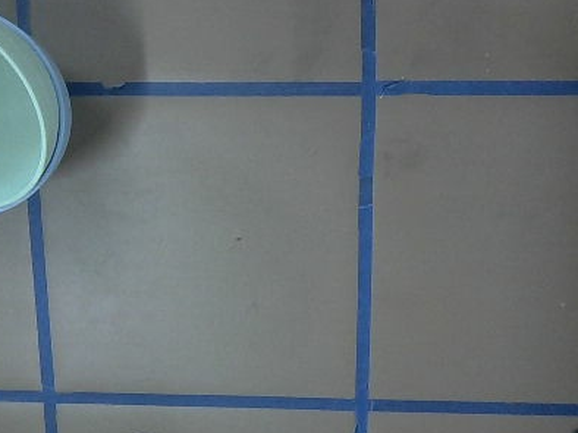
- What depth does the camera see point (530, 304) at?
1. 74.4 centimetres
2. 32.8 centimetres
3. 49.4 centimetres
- 3.
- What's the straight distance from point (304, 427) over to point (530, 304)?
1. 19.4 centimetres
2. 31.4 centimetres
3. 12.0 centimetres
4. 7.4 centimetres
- 1.
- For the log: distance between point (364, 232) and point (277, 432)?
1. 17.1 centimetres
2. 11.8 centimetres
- 1.
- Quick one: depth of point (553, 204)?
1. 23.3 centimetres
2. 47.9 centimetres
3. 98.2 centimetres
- 2.
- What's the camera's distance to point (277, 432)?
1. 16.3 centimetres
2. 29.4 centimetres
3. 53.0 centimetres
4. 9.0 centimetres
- 3.
